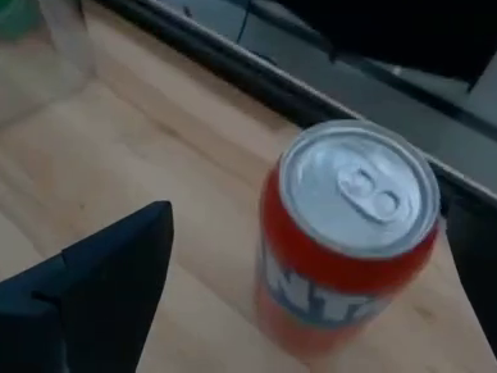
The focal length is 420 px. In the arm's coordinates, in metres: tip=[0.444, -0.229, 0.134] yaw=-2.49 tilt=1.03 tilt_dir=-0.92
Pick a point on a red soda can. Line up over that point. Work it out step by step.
Red soda can: at (351, 198)
Spot straight below the gripper: (291, 273)
Error right in the image ≈ 0.019 m
Error up in the image ≈ 0.018 m
Image right, in the arm's axes = (cos(yaw), sin(yaw)) = (cos(-2.49), sin(-2.49)) = (-0.795, -0.606)
Image up, in the arm's axes = (-sin(yaw), cos(yaw)) = (0.606, -0.795)
Move = error right × image right + error up × image up = 0.019 × (-0.795, -0.606) + 0.018 × (0.606, -0.795) = (-0.004, -0.026) m
Target = tip + move = (0.444, -0.229) + (-0.004, -0.026) = (0.440, -0.255) m
Length of the move = √((-0.004)² + (-0.026)²) = 0.026 m
Lined up already (within 0.02 m)? 0.026 ≥ 0.02, so no
